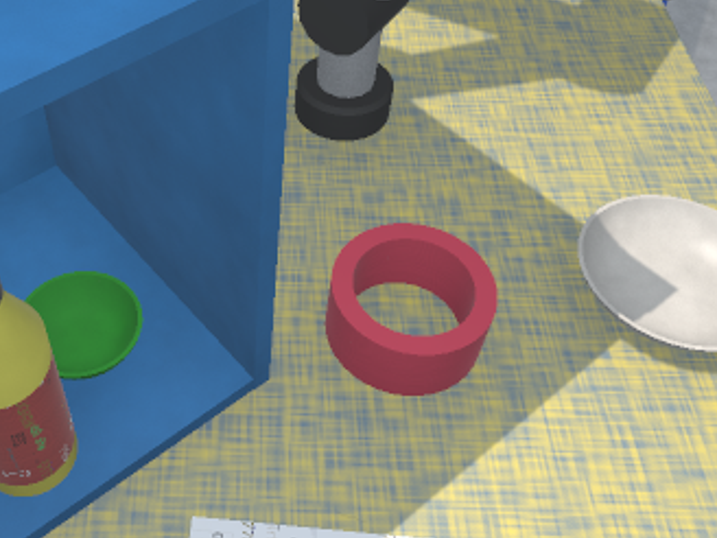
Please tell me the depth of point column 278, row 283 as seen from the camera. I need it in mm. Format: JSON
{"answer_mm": 609}

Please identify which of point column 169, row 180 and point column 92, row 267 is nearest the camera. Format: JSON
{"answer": "point column 169, row 180"}

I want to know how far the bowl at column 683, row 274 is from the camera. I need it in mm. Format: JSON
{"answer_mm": 651}

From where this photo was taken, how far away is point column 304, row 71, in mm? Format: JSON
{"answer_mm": 699}

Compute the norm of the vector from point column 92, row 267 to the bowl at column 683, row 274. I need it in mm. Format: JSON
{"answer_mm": 408}

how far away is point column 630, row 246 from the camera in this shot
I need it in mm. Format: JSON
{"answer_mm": 659}

